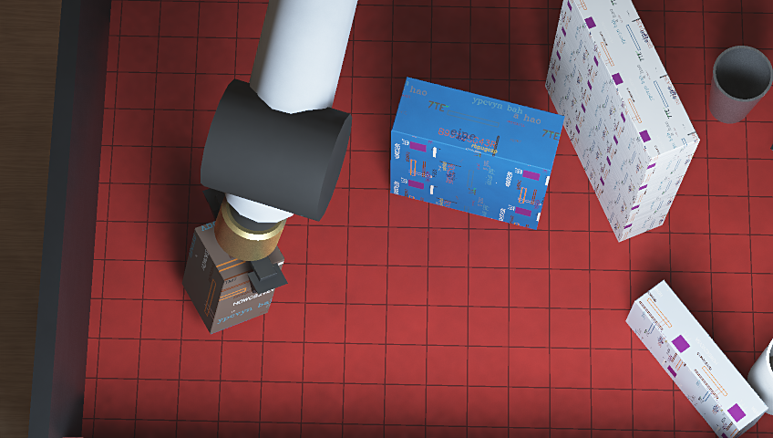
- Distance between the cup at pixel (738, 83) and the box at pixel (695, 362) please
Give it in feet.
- Taking depth into account, the cup at pixel (738, 83) and the box at pixel (695, 362) are 1.2 feet apart.
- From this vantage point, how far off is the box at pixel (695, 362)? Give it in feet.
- The range from the camera to the box at pixel (695, 362) is 6.9 feet.
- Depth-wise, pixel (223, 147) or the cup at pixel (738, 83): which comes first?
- Measured from the camera, the closer of pixel (223, 147) and the cup at pixel (738, 83) is pixel (223, 147).
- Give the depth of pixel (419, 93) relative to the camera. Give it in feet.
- Along the camera's viewing axis, pixel (419, 93) is 6.8 feet out.
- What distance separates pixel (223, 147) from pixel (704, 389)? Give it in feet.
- The actual distance between pixel (223, 147) and pixel (704, 389) is close to 1.9 feet.
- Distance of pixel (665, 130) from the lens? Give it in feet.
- The z-distance from the camera to pixel (665, 130) is 6.5 feet.
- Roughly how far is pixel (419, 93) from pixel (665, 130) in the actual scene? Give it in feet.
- Between pixel (419, 93) and pixel (665, 130), the distance is 0.9 feet.
